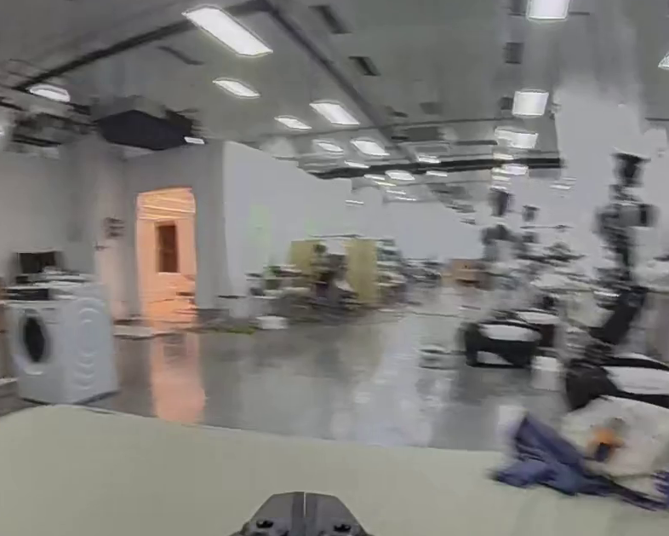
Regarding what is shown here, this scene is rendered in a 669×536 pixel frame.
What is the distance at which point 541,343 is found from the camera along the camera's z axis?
430.8 cm

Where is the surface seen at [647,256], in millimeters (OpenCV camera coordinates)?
(1648, -81, 2226)

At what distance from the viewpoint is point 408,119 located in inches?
322.77

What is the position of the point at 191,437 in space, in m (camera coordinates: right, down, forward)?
(-0.393, 0.467, 1.246)

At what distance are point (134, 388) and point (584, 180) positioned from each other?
5563 millimetres

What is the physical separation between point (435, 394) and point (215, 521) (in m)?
2.837

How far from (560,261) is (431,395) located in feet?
6.280

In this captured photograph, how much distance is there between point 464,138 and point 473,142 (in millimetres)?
173

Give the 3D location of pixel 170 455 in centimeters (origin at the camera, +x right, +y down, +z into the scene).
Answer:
(-41.0, 47.0, 111.1)

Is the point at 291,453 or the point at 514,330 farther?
the point at 514,330

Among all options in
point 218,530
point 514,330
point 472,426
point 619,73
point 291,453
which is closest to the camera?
point 218,530

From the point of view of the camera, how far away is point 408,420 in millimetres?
2860

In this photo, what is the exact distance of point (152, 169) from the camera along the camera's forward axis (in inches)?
301.69

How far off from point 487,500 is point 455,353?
3982 millimetres

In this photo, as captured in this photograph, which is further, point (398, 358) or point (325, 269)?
point (325, 269)

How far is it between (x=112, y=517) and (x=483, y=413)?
258.8cm

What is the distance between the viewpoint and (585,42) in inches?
217.29

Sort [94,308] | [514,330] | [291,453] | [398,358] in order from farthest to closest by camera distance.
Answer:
1. [398,358]
2. [514,330]
3. [94,308]
4. [291,453]

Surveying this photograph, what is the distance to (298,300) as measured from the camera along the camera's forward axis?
735.1 cm

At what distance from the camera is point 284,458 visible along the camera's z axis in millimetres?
1117

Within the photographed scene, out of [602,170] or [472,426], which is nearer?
[472,426]

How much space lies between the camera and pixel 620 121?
5370mm

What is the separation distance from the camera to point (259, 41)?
5.103 m
